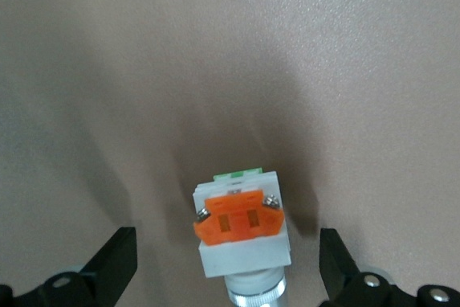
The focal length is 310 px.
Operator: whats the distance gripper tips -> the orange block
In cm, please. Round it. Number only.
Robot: 5
